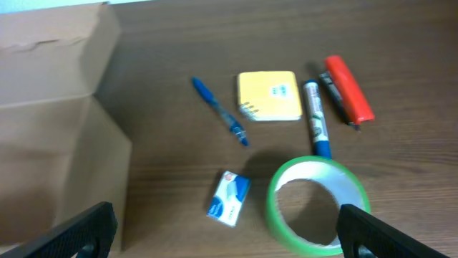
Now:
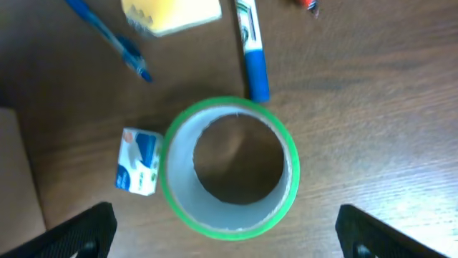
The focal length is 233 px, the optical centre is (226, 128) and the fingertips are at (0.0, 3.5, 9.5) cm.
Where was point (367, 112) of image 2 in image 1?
[397, 194]
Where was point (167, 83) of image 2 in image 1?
[258, 149]
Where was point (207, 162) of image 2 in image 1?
[282, 210]
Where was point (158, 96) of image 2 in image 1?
[249, 157]
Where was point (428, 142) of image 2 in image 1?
[443, 223]
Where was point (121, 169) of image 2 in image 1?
[215, 201]
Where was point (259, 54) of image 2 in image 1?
[326, 143]
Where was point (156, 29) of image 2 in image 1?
[258, 116]
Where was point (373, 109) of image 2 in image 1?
[401, 193]
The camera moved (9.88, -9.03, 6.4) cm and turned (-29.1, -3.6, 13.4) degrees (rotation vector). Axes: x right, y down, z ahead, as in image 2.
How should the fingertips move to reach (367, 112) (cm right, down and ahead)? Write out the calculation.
Same point in image 1: (397, 194)
Lens distortion: small
Corrected for the turn = (397, 194) rotated by (29.1, 3.6, -13.4) degrees = (424, 27)
Disparity in y = 27 - 112 = -85 px
Pixels from centre = 27 - 128 = -101 px
Depth = (focal length · move down - pixels from centre · move ahead) / disparity = (233 · (-9.03) - (-101) · 6.4) / (-85) = (-2103.99 - (-646.4)) / (-85) = -1457.59 / (-85) = 17.1 cm
Right of the camera = (x - centre x) · depth / focal length = (367 - 226) · 17.1 / 233 = 10.3 cm
Down from the camera = (y - centre y) · depth / focal length = (112 - 128) · 17.1 / 233 = -1.2 cm
Offset = (right, down, depth) - fingertips = (10.3, -1.2, 17.1) - (0.0, 3.5, 9.5) = (10.3, -4.7, 7.6) cm
If I closed now, would that point be between the fingertips? no
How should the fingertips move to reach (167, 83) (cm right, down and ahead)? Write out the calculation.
Same point in image 1: (258, 149)
Lens distortion: small
Corrected for the turn = (258, 149) rotated by (29.1, 3.6, -13.4) degrees = (267, 14)
Disparity in x = 267 - 167 = 100 px
Pixels from centre = 267 - 226 = 41 px
Depth = (focal length · move right - pixels from centre · move ahead) / disparity = (233 · 9.88 - 41 · 6.4) / 100 = (2302.04 - 262.4) / 100 = 2039.64 / 100 = 20.4 cm
Right of the camera = (x - centre x) · depth / focal length = (167 - 226) · 20.4 / 233 = -5.2 cm
Down from the camera = (y - centre y) · depth / focal length = (83 - 128) · 20.4 / 233 = -3.9 cm
Offset = (right, down, depth) - fingertips = (-5.2, -3.9, 20.4) - (0.0, 3.5, 9.5) = (-5.2, -7.4, 10.9) cm
If I closed now, would that point be between the fingertips? no
